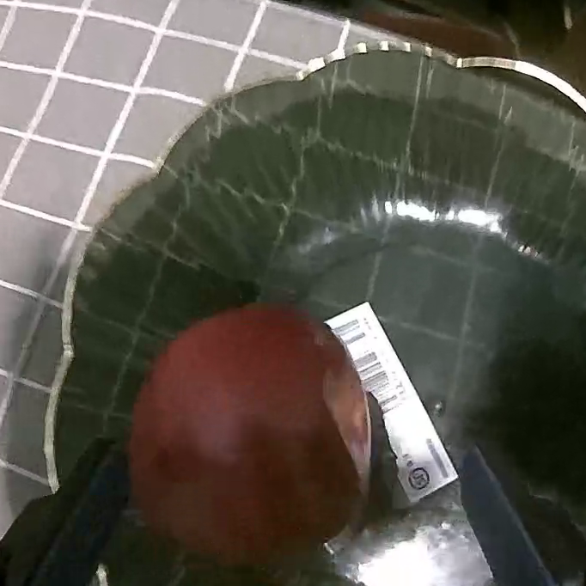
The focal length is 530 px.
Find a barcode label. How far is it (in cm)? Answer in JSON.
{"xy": [390, 396], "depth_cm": 18.7}
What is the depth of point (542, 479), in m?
0.180
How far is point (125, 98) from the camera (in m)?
0.209
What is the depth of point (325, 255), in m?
0.202
